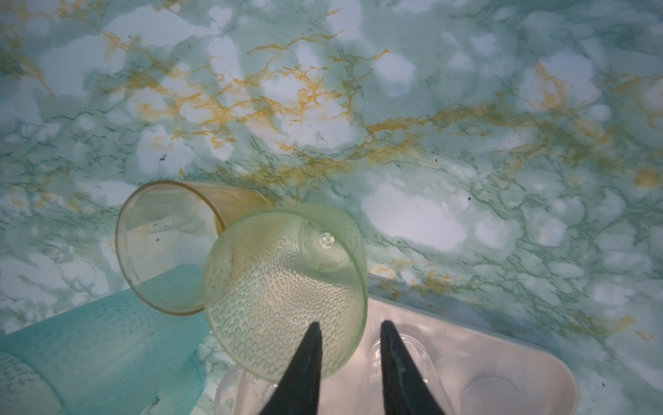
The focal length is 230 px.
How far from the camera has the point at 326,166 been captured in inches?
7.63

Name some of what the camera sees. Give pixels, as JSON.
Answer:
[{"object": "pale green glass", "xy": [283, 287]}, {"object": "amber glass", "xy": [165, 244]}]

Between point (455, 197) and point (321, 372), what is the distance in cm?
14.4

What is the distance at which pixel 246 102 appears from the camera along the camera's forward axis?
7.75 inches

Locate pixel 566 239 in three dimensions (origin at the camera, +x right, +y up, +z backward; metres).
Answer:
(0.163, -0.027, -0.176)

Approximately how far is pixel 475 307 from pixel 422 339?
5.0cm

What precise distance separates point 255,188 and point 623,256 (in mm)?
292

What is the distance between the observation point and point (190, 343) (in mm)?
185

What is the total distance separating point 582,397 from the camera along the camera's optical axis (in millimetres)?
187

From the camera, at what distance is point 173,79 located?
20.3cm

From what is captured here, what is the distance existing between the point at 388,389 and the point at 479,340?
0.15 meters

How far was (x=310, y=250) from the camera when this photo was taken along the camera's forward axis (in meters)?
0.20

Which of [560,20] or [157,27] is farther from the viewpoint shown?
[157,27]

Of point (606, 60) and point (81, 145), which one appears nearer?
point (606, 60)

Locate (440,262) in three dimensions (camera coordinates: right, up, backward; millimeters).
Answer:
(73, -47, -190)

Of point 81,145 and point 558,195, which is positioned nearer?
point 558,195

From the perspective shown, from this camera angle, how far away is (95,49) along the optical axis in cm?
21.0

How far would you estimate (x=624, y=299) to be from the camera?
17.5 cm
